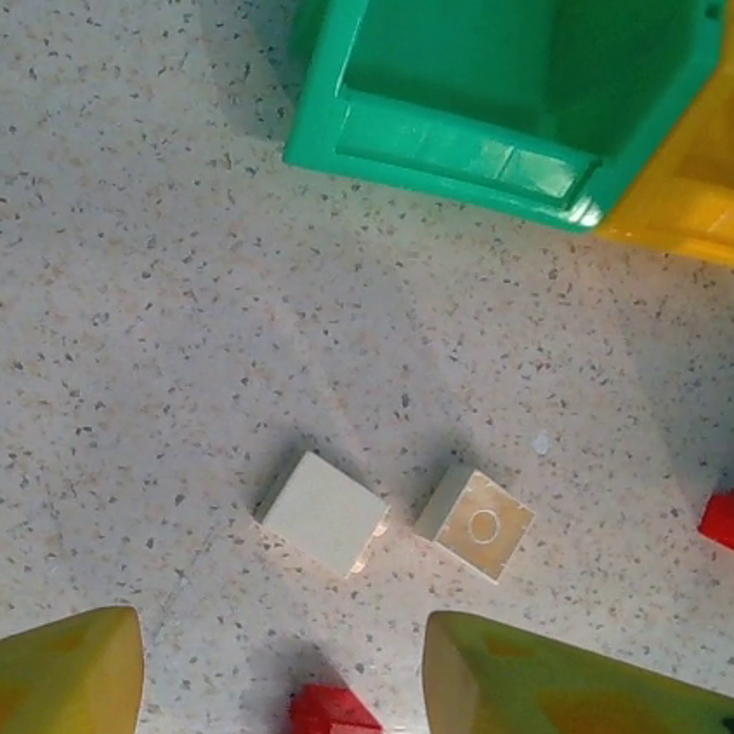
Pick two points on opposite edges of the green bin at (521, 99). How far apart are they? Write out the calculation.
Actual size ≈ 12.5 cm
Opposite edges: (299, 106), (688, 106)
Apparent size = 688 − 299 = 389 px
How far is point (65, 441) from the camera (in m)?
0.237
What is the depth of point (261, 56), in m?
0.254
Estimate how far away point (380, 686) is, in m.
0.262
